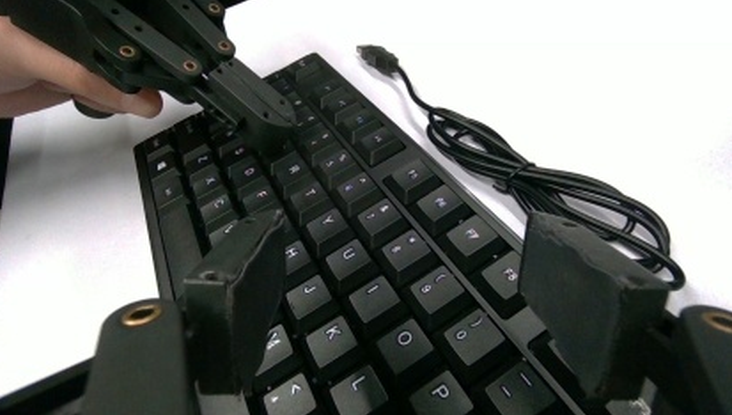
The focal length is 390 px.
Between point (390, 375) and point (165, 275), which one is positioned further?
point (165, 275)

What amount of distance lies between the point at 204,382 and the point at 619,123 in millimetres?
206

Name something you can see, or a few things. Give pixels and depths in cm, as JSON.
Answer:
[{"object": "keyboard", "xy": [344, 206], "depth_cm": 16.2}]

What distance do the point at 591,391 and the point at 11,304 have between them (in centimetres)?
24.8

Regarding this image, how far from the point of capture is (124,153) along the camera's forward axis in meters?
0.254

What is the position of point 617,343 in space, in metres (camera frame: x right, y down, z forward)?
(0.043, 0.023, 0.065)

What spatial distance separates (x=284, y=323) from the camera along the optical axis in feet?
0.451

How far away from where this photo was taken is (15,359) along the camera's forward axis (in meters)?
0.169

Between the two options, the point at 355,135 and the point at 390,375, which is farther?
the point at 355,135

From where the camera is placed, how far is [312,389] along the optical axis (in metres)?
0.119

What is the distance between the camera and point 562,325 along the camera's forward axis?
79mm

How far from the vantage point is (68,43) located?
0.154m

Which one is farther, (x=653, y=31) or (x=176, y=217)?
(x=653, y=31)

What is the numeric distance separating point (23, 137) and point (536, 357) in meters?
0.378

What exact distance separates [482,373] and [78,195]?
0.250 meters

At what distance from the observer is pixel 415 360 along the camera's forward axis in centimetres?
11.5

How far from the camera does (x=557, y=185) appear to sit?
0.517 ft

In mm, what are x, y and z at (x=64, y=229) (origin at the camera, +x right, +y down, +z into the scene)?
(-172, 13, 217)
